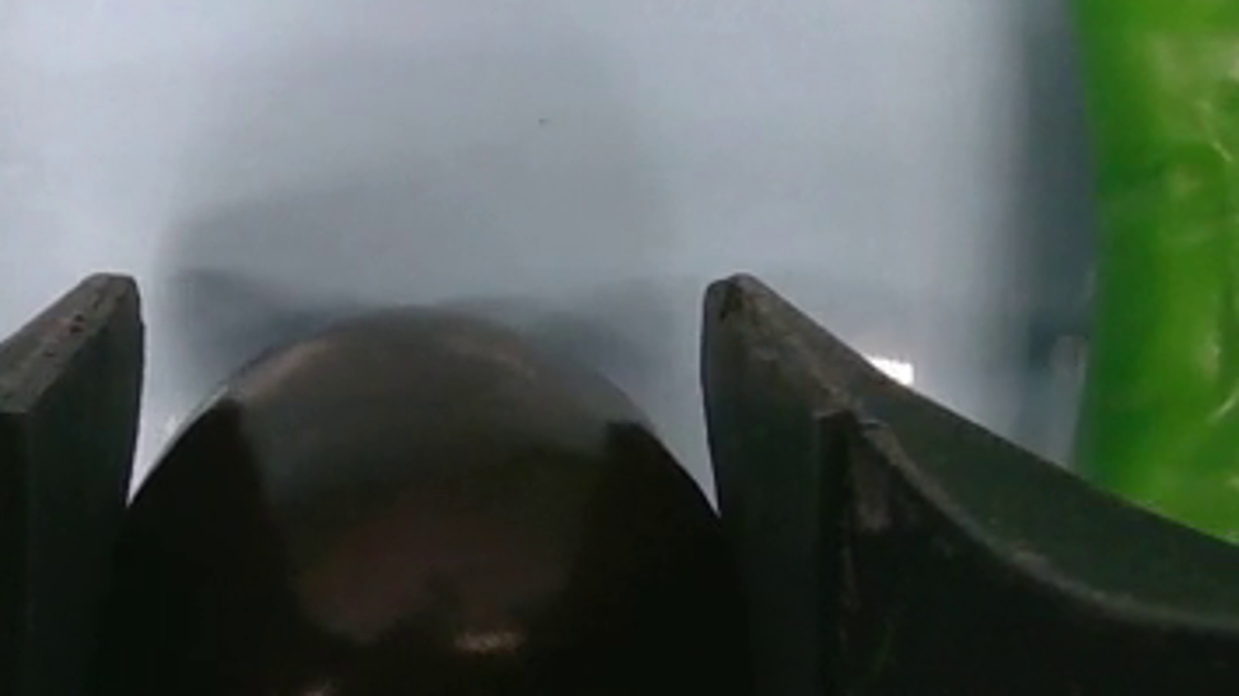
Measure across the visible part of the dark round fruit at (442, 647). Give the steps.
Physical size ≈ 5.9 cm
Edge pixels: (103, 647), (743, 647)
Apparent size = 743 − 103 = 640 px
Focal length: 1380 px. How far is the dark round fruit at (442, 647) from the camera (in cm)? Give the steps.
Depth = focal length × physical size ÷ apparent size = 1380 × 5.9 ÷ 640 = 12.7 cm
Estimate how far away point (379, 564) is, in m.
0.122
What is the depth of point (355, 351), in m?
0.151
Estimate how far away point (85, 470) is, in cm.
12.3
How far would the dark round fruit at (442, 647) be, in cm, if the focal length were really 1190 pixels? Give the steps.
Depth = focal length × physical size ÷ apparent size = 1190 × 5.9 ÷ 640 = 11.0 cm
